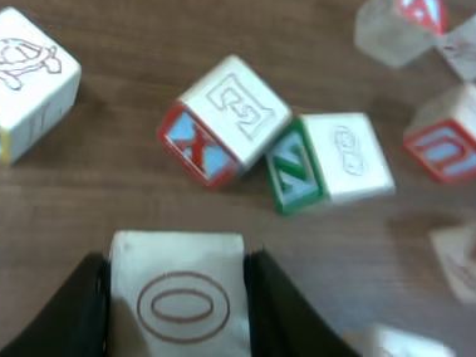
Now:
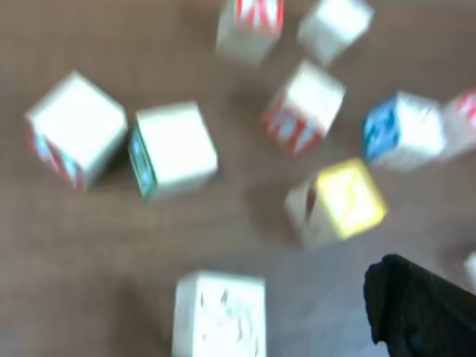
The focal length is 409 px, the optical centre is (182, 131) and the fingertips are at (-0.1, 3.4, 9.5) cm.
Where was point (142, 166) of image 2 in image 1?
[295, 171]
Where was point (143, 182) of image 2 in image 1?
[288, 189]
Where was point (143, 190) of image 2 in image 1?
[286, 198]
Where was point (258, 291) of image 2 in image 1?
[442, 353]
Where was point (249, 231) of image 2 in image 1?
[395, 268]
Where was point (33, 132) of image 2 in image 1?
[181, 112]
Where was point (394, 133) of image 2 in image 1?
out of view
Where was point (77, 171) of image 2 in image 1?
[225, 166]
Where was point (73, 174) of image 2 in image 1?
[215, 168]
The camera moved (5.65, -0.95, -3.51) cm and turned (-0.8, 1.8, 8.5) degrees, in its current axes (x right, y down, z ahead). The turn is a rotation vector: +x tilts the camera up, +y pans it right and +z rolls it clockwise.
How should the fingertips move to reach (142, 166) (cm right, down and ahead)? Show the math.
In image 1: (295, 171)
Lens distortion: small
Without the rotation = (295, 171) rotated by (0.8, -1.8, -8.5) degrees = (285, 149)
Parallax in x = 285 - 142 = 143 px
Pixels from centre = 285 - 182 = 103 px
Depth = (focal length * move right - pixels from centre * move ahead) / parallax = (409 * 5.65 - 103 * (-3.51)) / 143 = (2310.85 - (-361.53)) / 143 = 2672.38 / 143 = 18.7 cm
Right of the camera = (x - centre x) * depth / focal length = (142 - 182) * 18.7 / 409 = -1.8 cm
Down from the camera = (y - centre y) * depth / focal length = (166 - 131) * 18.7 / 409 = 1.6 cm
Offset = (right, down, depth) - fingertips = (-1.8, 1.6, 18.7) - (-0.1, 3.4, 9.5) = (-1.7, -1.8, 9.2) cm
Between the fingers? no
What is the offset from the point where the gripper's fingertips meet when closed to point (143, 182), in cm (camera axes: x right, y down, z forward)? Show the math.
In image 1: (288, 189)
Lens distortion: small
Without the rotation = (288, 189) rotated by (0.8, -1.8, -8.5) degrees = (281, 168)
Parallax in x = 281 - 143 = 138 px
Pixels from centre = 281 - 182 = 99 px
Depth = (focal length * move right - pixels from centre * move ahead) / parallax = (409 * 5.65 - 99 * (-3.51)) / 138 = (2310.85 - (-347.49)) / 138 = 2658.34 / 138 = 19.3 cm
Right of the camera = (x - centre x) * depth / focal length = (143 - 182) * 19.3 / 409 = -1.8 cm
Down from the camera = (y - centre y) * depth / focal length = (182 - 131) * 19.3 / 409 = 2.4 cm
Offset = (right, down, depth) - fingertips = (-1.8, 2.4, 19.3) - (-0.1, 3.4, 9.5) = (-1.7, -1.0, 9.8) cm
Between the fingers? no
